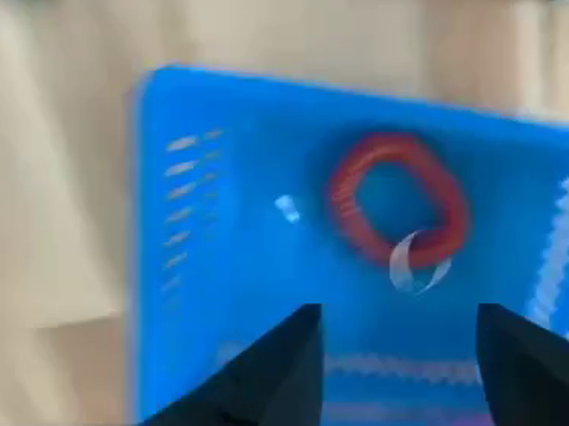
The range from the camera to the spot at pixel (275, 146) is 0.180 metres.
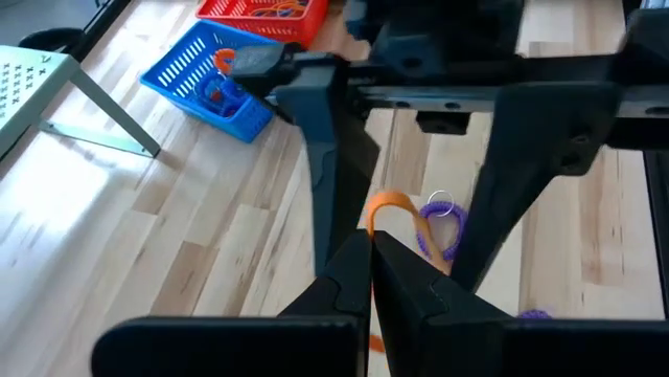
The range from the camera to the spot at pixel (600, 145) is 0.101 metres.
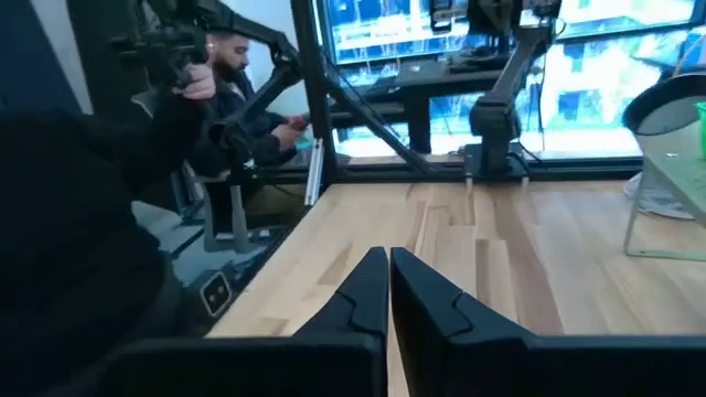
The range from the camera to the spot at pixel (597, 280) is 0.431 metres.
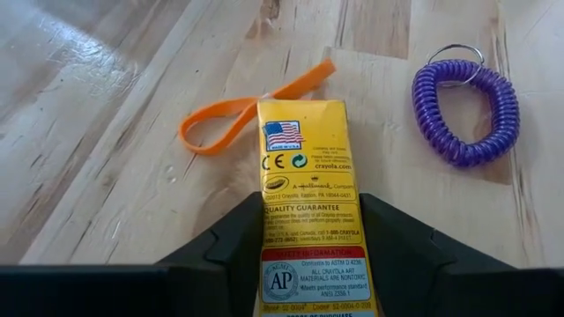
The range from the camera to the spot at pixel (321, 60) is 0.151 metres.
